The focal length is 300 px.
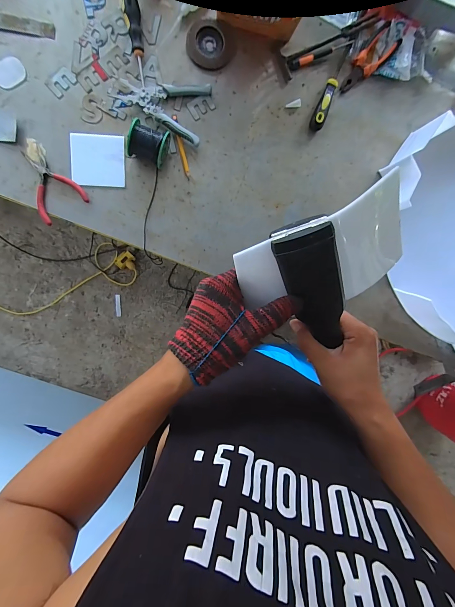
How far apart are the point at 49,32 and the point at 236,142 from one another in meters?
0.421

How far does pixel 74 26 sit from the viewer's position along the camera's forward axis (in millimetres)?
598

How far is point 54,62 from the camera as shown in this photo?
0.602 m

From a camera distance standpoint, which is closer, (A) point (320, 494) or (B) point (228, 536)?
(B) point (228, 536)

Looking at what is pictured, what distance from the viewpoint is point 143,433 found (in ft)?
1.041

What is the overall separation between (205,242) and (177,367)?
0.428 metres

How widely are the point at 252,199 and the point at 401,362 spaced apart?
1352mm

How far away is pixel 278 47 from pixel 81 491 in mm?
842

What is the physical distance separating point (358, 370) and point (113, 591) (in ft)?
0.897

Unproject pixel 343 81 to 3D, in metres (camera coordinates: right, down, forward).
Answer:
(0.255, -0.488, 0.659)

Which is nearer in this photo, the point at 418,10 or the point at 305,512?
the point at 305,512

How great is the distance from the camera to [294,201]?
2.233ft

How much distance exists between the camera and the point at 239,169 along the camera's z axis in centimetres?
65.7

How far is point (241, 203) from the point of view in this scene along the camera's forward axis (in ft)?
2.184

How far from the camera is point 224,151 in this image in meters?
0.649

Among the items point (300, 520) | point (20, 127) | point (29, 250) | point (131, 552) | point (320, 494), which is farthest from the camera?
point (29, 250)

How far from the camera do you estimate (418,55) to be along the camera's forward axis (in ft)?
2.097

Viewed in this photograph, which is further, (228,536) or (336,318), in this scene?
(336,318)

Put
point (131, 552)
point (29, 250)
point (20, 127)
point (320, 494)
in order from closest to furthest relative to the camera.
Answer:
1. point (131, 552)
2. point (320, 494)
3. point (20, 127)
4. point (29, 250)

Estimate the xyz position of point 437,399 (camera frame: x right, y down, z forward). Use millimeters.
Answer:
(997, 456, 1428)

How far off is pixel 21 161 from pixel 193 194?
34.7 cm

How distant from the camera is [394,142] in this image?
0.686 meters

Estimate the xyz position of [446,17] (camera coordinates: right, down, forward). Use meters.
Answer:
(0.458, -0.599, 0.630)
